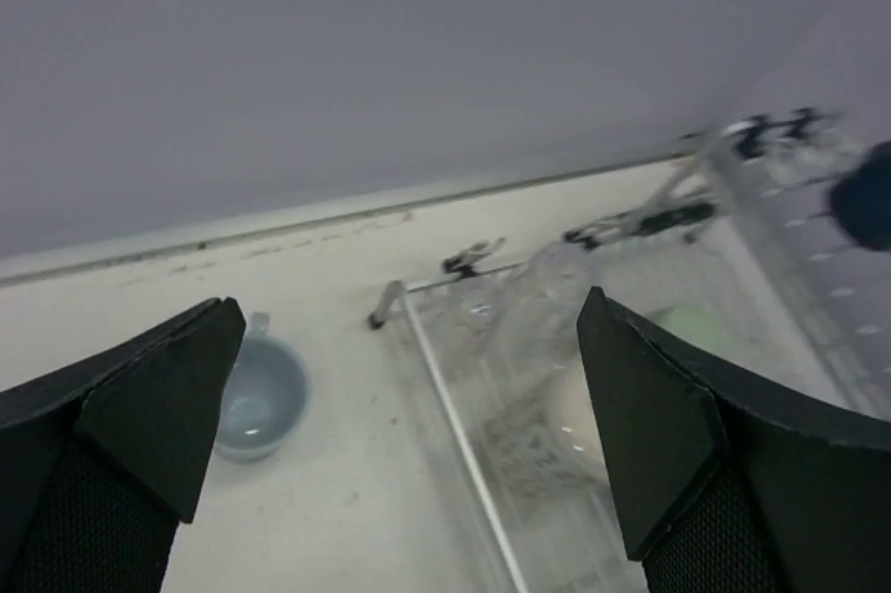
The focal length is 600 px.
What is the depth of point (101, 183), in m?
0.494
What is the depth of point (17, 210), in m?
0.484
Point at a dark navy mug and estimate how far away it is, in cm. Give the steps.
Location: (874, 199)
Endpoints: (872, 150), (872, 248)
Size in the image = 248 - 150 = 98 px
True size ≈ 7.1 cm
Depth = focal length × true size / size in the image = 600 × 7.1 / 98 = 43.5 cm
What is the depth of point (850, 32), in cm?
67.4
